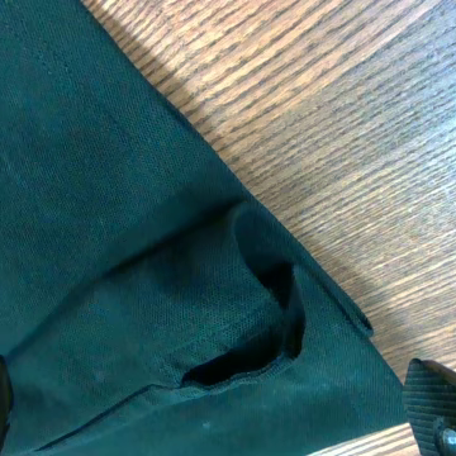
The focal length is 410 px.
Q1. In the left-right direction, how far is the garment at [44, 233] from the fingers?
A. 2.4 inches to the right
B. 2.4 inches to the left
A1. B.

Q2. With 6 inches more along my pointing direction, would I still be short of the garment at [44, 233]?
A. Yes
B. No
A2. B.

